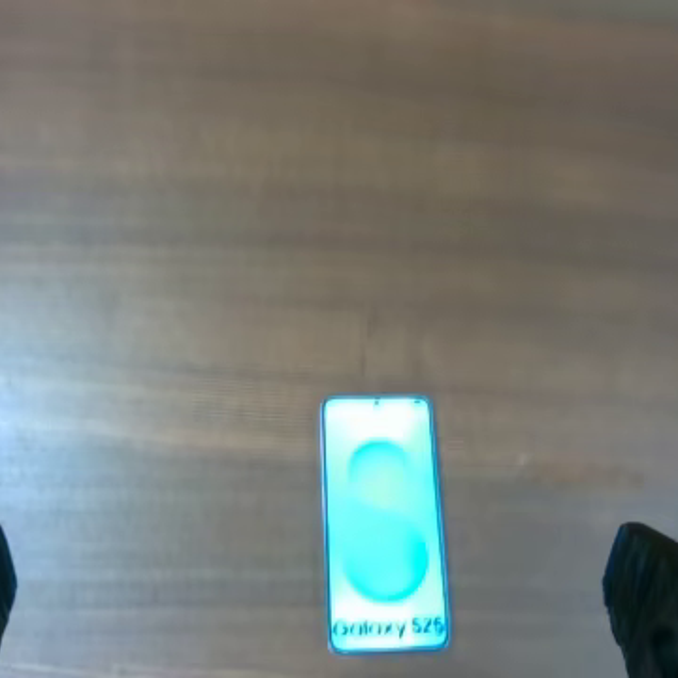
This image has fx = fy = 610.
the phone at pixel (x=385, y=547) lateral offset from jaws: 4 centimeters right
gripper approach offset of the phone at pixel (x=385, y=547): 20 centimeters
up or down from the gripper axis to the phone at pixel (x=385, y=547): down
